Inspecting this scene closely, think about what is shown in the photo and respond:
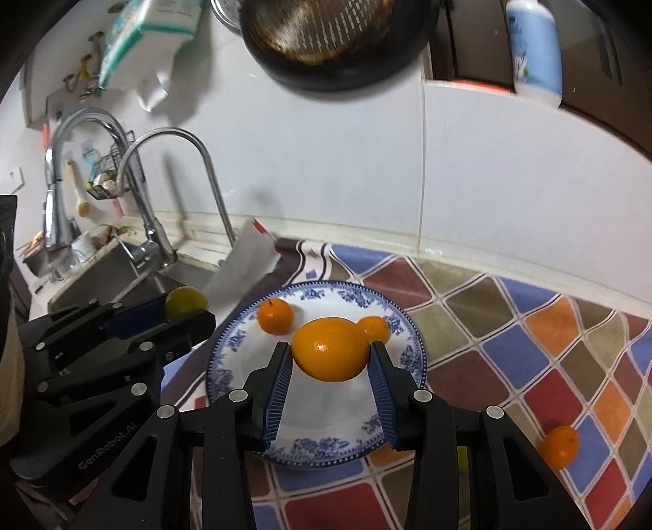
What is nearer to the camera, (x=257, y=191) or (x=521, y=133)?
(x=521, y=133)

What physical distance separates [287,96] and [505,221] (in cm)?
29.8

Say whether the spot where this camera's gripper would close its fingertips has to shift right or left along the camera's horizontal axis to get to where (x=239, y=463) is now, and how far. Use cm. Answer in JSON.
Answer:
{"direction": "left", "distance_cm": 2.4}

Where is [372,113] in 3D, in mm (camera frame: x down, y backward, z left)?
(-180, -225, -46)

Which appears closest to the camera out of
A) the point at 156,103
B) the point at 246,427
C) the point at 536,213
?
the point at 246,427

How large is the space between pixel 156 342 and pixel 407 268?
10.48 inches

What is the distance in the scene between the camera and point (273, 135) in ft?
0.96

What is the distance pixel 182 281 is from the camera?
41.8cm

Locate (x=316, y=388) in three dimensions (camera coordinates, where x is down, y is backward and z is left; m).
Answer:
(0.100, -0.217, 0.012)

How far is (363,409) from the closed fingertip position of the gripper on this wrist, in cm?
10.1

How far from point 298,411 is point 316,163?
0.28 meters

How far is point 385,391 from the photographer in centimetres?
8.4

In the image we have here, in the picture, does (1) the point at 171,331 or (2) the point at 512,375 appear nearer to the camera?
(1) the point at 171,331

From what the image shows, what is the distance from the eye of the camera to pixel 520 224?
21.8cm

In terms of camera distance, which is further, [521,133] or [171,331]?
[521,133]

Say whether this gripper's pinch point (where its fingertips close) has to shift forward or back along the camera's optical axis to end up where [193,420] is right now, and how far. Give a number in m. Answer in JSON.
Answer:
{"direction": "back", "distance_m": 0.064}

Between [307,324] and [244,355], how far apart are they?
160 mm

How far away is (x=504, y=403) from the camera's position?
0.17m

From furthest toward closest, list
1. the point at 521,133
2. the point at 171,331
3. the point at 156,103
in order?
the point at 156,103, the point at 521,133, the point at 171,331

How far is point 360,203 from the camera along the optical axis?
30.5cm

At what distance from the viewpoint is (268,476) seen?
0.504ft

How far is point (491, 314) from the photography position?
0.25 m

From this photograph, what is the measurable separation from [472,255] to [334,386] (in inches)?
8.57

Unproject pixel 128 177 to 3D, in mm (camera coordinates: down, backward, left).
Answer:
(-200, -341, 394)

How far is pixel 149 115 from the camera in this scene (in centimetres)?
35.7

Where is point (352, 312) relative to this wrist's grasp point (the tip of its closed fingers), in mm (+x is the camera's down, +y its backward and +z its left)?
(0, -155, -25)

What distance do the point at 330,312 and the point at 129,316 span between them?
8.37 inches
